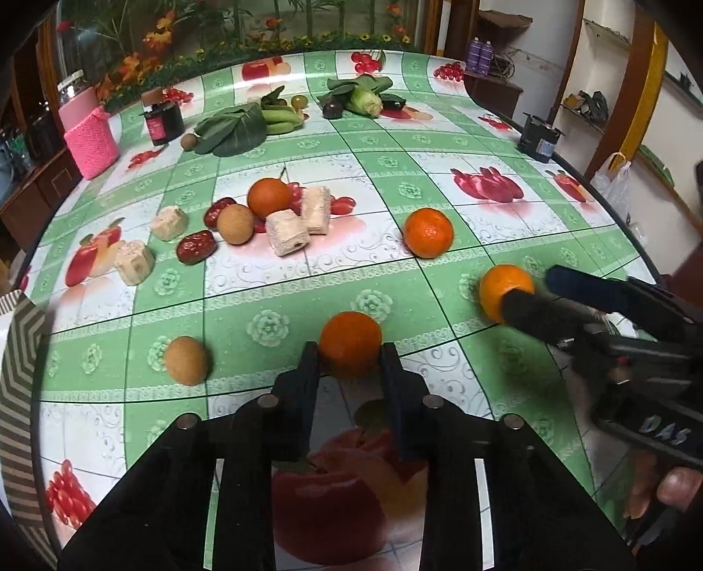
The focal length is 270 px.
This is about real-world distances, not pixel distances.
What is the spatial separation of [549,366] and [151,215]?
1.077 ft

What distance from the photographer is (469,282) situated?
0.16m

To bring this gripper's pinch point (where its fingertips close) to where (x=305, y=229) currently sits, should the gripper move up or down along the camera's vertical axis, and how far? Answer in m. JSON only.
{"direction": "up", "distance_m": 0.069}

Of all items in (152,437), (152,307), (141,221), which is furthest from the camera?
(141,221)

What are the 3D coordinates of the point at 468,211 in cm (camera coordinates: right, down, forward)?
(10.0, -6.4, 20.5)

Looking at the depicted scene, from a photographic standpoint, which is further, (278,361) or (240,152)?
(240,152)

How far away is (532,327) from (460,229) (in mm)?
113

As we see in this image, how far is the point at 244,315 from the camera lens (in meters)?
0.14

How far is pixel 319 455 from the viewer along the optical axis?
101 millimetres

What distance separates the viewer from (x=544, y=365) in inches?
4.97

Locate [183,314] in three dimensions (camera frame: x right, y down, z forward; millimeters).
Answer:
(-99, 16, 141)

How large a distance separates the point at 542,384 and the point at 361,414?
106mm

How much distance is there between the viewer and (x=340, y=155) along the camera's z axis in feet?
0.80

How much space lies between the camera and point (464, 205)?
20.9 centimetres

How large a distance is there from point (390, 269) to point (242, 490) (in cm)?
14.2

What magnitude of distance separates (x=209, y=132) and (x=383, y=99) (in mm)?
240

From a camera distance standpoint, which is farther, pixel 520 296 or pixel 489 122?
pixel 489 122

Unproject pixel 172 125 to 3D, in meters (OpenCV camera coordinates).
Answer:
(-0.254, -0.234, 0.278)

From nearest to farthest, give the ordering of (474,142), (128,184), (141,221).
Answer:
1. (141,221)
2. (128,184)
3. (474,142)

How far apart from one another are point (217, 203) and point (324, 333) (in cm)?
12.9

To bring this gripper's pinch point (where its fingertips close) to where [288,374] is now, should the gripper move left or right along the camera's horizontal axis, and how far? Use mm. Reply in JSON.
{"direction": "left", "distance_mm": 22}

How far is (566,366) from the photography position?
125mm

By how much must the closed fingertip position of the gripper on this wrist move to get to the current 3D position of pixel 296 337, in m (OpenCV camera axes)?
(-0.027, -0.009, 0.006)

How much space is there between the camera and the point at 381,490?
0.09m

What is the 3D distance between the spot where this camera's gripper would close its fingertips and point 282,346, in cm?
3.4

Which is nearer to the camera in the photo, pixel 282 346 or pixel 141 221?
pixel 282 346

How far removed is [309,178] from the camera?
0.714 feet
